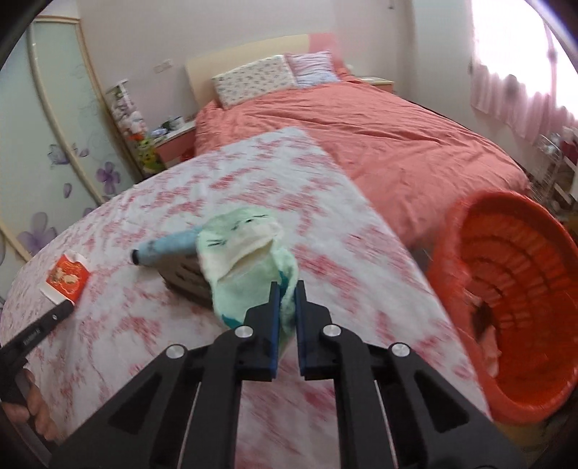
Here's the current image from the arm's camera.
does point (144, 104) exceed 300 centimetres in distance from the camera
no
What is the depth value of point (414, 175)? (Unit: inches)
22.8
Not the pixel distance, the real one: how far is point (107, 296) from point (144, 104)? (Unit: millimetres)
2205
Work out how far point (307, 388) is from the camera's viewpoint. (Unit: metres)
0.108
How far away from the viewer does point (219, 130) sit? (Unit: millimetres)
1187
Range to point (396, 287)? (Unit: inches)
5.5
